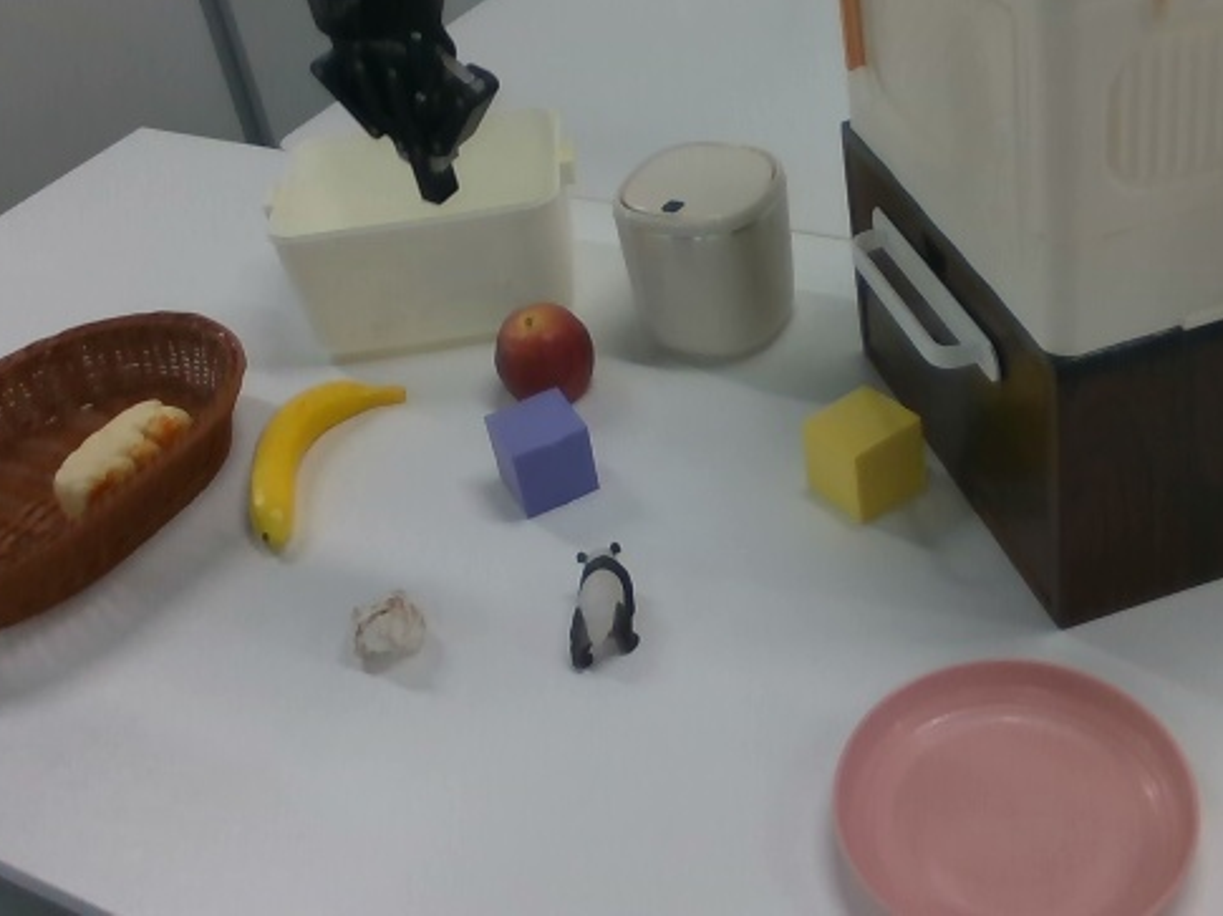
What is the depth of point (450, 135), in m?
0.890
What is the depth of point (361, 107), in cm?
92.0
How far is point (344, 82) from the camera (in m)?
0.918
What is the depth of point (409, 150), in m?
0.929
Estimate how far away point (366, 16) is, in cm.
83.3
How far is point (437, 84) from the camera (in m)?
0.877
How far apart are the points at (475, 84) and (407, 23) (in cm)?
5.1
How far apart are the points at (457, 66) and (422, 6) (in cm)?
4.0
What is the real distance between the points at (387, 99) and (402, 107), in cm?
1.6
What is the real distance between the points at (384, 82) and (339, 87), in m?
0.041
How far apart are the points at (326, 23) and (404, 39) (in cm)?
4.3
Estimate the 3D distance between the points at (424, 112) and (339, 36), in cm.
7.3
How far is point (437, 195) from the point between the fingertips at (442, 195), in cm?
1.4
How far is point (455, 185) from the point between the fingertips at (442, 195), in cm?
1.7
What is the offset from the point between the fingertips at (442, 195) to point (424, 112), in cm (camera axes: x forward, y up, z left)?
-5.4, 4.5, 0.0
